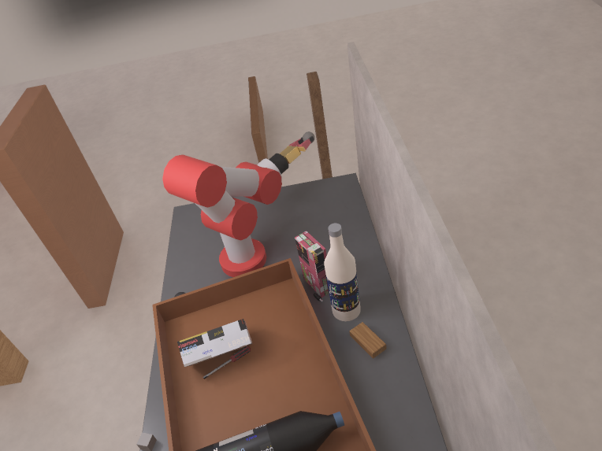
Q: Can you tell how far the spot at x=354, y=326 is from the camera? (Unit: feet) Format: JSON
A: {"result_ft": 4.2}
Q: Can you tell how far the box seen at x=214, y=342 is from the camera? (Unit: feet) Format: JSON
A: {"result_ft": 3.9}
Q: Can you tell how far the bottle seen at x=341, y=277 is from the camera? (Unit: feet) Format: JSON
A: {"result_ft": 3.9}
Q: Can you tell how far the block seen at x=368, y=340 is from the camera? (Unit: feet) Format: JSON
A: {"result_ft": 4.0}
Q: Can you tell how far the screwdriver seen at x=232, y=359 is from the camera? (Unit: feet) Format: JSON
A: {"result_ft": 4.1}
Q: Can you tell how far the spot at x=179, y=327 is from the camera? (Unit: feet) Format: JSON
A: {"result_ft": 4.5}
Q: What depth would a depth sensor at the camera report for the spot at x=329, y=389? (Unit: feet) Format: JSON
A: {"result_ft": 3.8}
